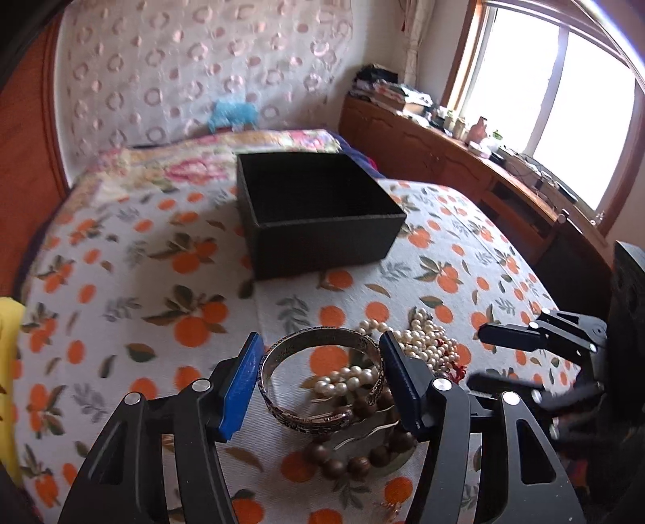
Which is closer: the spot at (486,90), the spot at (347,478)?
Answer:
The spot at (347,478).
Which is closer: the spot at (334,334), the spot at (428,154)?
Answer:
The spot at (334,334).
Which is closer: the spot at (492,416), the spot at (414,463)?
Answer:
The spot at (492,416).
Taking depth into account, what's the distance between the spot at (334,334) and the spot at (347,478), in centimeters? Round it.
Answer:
Approx. 9 cm.
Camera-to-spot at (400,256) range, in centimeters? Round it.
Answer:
Approx. 25 cm.
